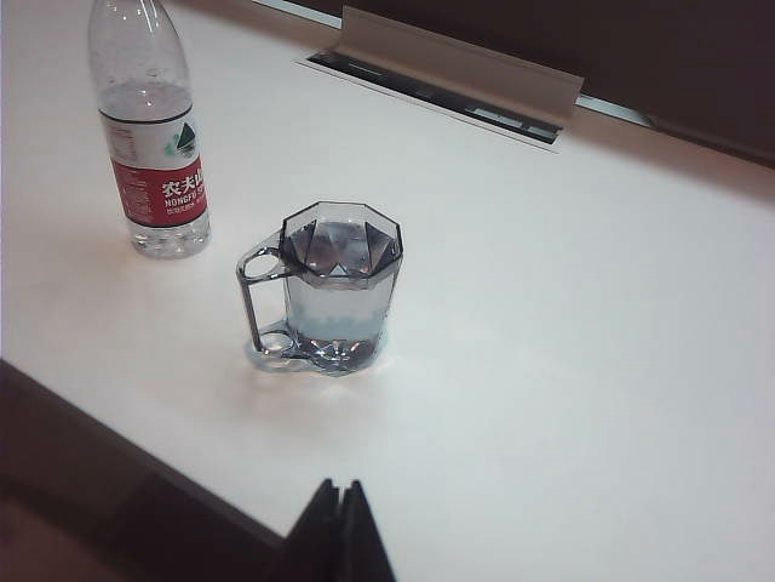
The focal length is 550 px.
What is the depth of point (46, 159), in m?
0.559
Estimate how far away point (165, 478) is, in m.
0.345
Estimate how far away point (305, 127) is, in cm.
66.9
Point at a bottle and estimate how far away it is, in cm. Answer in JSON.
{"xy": [136, 51], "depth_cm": 34.8}
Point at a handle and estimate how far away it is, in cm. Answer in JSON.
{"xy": [270, 247], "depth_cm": 34.4}
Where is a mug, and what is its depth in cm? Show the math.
Position in the image: (337, 251)
Endpoints: (293, 358), (335, 202)
Apparent span = √((335 - 293)² + (358 - 202)²) = 162 px
Physical span ≈ 11.6 cm
Depth = focal length × physical span / apparent span = 550 × 11.6 / 162 = 39.4 cm
